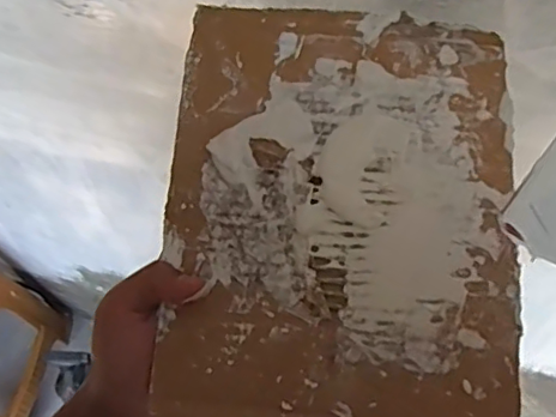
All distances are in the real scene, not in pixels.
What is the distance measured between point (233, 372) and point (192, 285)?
50mm

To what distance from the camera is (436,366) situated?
0.349 m

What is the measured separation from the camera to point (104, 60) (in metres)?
0.624

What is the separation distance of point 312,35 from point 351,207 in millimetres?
112

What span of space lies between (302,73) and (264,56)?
0.026 metres

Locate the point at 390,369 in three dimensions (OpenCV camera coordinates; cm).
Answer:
(5.7, 8.2, 34.9)

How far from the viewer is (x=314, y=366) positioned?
352 millimetres

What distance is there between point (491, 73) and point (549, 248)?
0.156 m

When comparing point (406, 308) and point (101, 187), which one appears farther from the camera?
point (101, 187)

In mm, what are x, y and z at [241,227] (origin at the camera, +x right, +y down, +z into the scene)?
(-20, 10, 369)

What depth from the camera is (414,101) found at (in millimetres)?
389

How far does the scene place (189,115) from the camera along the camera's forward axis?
0.389m

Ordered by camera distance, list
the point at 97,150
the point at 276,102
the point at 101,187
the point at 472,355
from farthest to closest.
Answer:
the point at 101,187, the point at 97,150, the point at 276,102, the point at 472,355

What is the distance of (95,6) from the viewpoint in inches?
21.85

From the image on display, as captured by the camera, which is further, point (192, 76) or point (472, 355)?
point (192, 76)

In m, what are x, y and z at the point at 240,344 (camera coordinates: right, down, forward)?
(-0.020, 0.072, 0.357)

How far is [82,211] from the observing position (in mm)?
988

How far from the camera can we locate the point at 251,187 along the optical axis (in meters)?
0.373

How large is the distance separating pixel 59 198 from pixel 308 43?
2.184 feet

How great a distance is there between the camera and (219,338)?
14.09 inches

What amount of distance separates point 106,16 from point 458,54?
1.031ft

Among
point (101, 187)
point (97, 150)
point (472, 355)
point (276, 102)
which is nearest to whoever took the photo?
point (472, 355)
